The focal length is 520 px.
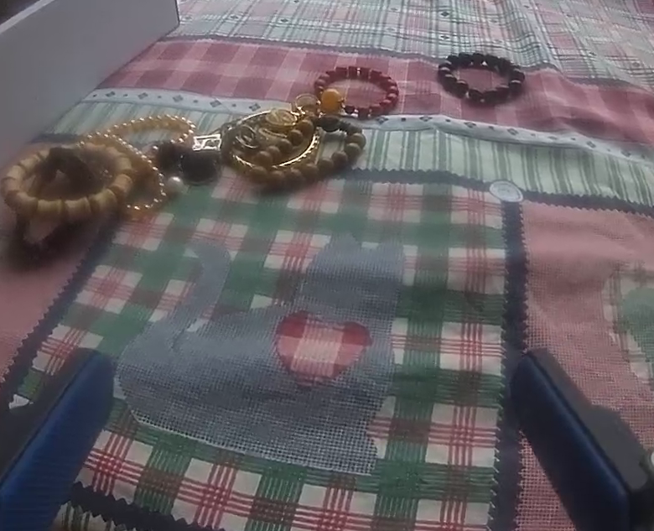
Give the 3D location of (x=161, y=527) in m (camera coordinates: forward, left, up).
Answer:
(0.195, 0.069, -0.115)

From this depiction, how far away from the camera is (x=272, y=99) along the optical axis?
39.1cm

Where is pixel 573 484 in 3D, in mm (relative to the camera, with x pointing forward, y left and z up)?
(82, -45, -42)

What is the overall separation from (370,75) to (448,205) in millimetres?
158

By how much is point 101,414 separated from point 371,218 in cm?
22.6

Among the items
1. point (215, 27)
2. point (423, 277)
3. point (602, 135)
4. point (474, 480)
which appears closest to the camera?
point (474, 480)

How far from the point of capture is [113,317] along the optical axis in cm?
26.4

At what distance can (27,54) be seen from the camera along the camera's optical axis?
0.321 metres

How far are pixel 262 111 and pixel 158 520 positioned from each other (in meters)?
0.295

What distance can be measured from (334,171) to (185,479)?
0.213 metres

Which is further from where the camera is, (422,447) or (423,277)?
(423,277)

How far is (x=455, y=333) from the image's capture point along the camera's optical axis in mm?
261

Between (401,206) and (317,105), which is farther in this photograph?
(317,105)

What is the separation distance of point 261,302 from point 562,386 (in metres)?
0.197

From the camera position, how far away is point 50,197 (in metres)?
0.302

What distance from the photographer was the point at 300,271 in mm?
285

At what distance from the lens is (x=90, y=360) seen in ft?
0.344

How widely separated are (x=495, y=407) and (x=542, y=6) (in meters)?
0.487

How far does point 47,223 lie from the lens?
0.282m

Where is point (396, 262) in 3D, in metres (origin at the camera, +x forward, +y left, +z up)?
(0.287, -0.039, 0.001)

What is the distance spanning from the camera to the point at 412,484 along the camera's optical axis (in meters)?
0.212

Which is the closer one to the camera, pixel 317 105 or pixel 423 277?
pixel 423 277

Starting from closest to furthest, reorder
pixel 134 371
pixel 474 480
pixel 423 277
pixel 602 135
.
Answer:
pixel 474 480 < pixel 134 371 < pixel 423 277 < pixel 602 135
